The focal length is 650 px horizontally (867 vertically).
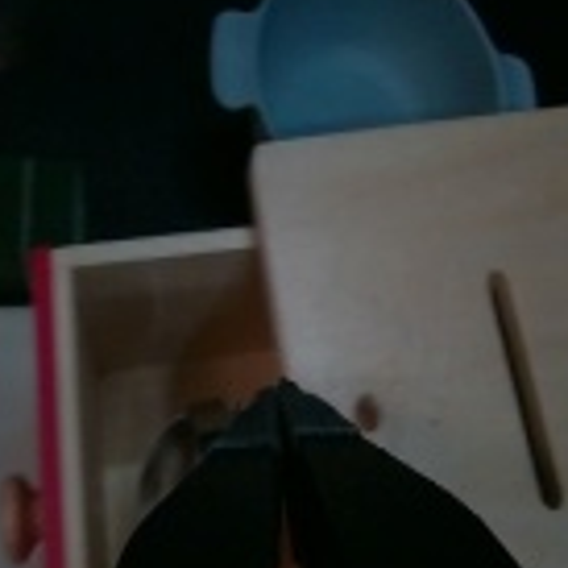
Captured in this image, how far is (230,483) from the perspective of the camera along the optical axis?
0.10m

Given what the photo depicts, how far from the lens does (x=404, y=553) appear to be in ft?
0.26

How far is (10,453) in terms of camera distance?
28.5 cm

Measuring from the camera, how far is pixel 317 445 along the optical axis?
0.358 ft

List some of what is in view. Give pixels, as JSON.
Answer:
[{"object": "open drawer", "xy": [151, 337]}]

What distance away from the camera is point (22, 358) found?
301 mm

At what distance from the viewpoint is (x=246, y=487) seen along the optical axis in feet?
0.32

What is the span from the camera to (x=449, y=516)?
87mm
